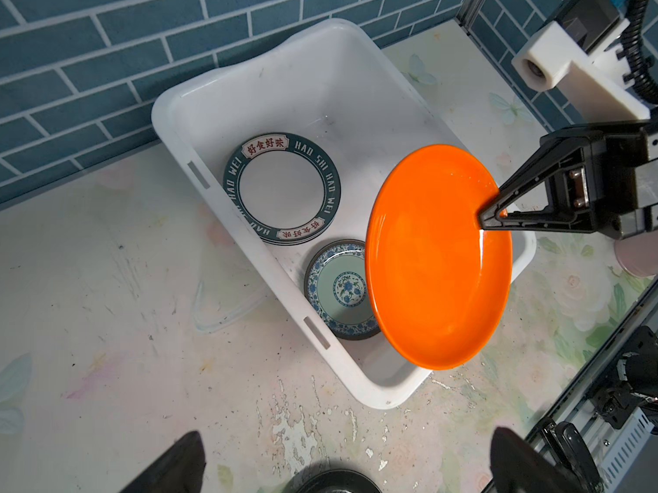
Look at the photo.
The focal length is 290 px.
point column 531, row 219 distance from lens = 22 centimeters
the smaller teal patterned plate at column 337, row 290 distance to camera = 46 centimeters
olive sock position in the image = no olive sock in this image
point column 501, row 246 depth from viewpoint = 23 centimeters
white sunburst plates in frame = 0
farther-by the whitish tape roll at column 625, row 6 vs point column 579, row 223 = not visible
